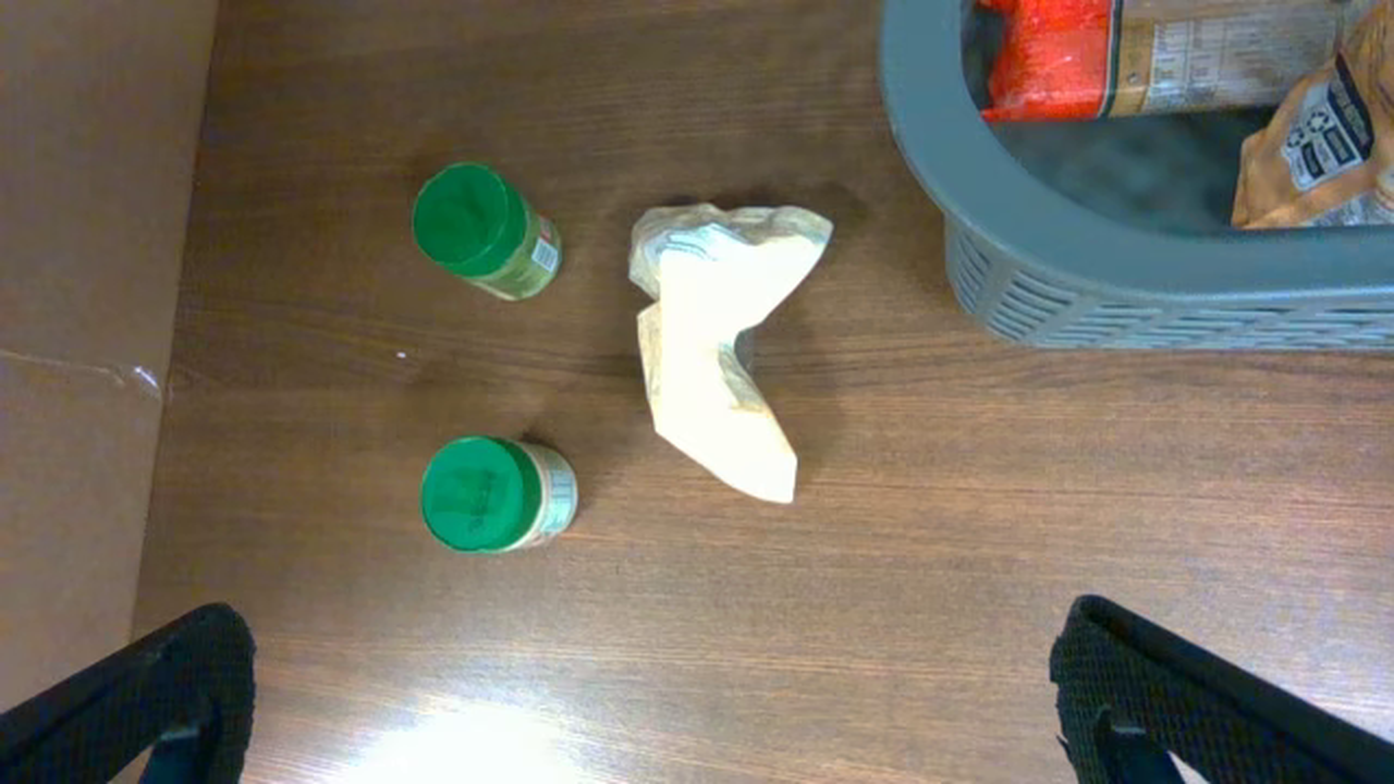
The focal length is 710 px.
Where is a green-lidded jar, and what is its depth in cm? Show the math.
Position in the image: (482, 231)
Opposite edges: (430, 184), (541, 289)
Span in the image = √((541 - 430)² + (289 - 184)²) = 153 px
Actual span ≈ 9.4 cm
Distance from the camera = focal length × actual span / span in the image = 710 × 9.4 / 153 = 43.6 cm
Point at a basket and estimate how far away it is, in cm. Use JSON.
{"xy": [1101, 260], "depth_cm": 17.3}
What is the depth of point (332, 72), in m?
0.574
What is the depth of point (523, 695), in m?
0.462
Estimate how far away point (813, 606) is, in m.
0.428
